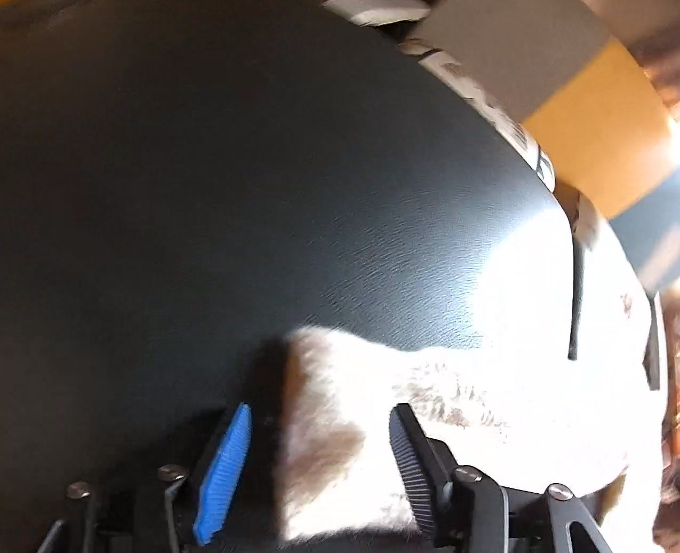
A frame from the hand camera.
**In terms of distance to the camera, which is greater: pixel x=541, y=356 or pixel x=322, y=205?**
Pixel x=541, y=356 is the farther one.

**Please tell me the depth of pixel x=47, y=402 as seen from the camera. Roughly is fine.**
Looks like 8 cm.

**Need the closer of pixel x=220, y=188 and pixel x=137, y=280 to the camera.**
Looks like pixel x=137, y=280.

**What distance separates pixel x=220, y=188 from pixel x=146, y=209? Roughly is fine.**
Roughly 3 cm in a straight line.

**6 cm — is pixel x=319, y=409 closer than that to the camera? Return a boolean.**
false

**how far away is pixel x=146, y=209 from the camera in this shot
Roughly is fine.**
Estimated at 12 cm.

